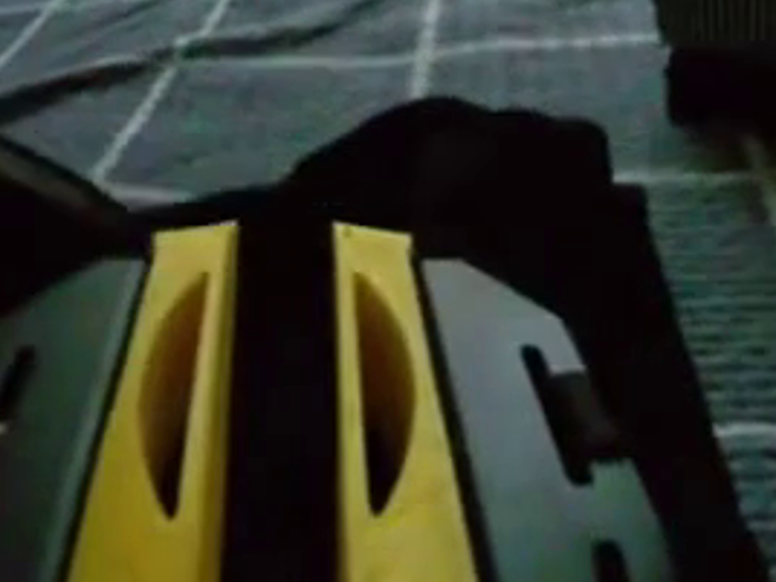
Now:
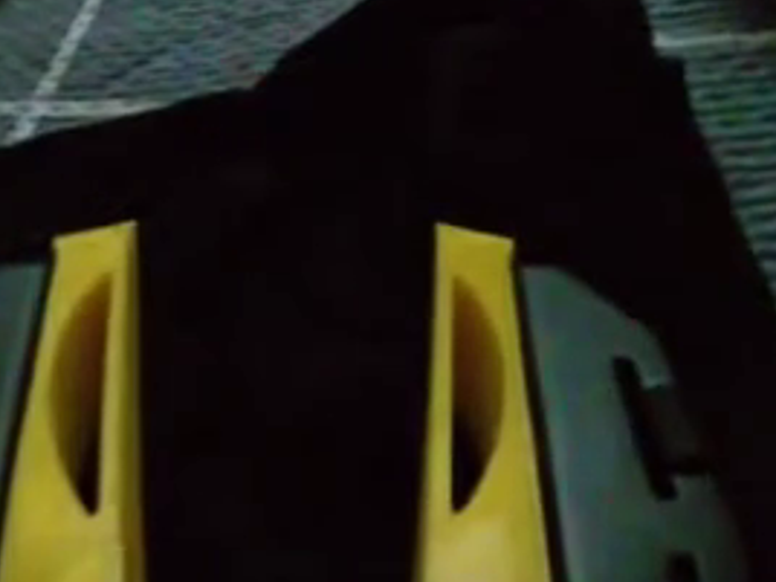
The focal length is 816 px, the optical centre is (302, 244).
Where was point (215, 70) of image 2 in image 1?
[247, 171]
